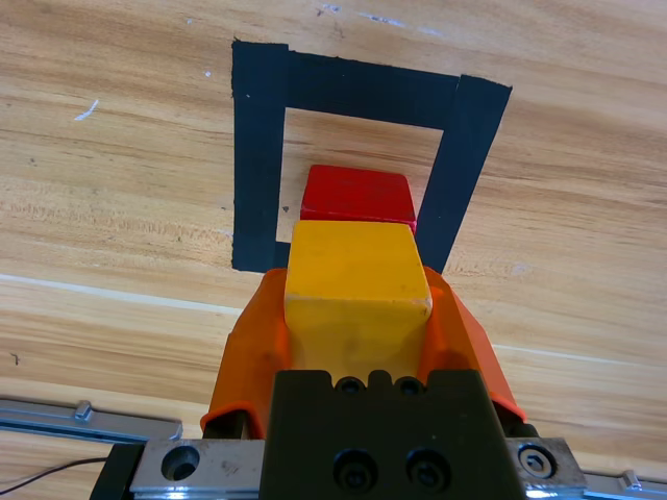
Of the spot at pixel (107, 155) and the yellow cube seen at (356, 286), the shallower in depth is the yellow cube seen at (356, 286).
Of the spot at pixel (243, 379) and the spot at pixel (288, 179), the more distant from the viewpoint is the spot at pixel (288, 179).
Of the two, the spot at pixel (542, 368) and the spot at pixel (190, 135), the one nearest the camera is the spot at pixel (190, 135).
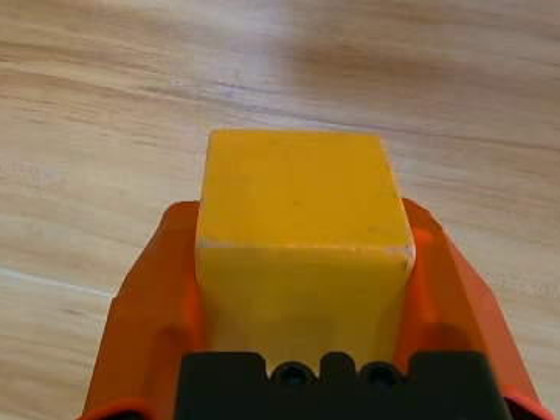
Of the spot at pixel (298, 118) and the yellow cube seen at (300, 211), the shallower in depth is the yellow cube seen at (300, 211).
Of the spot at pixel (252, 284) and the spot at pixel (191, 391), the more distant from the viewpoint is the spot at pixel (252, 284).
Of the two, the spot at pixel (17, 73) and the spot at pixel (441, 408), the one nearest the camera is the spot at pixel (441, 408).
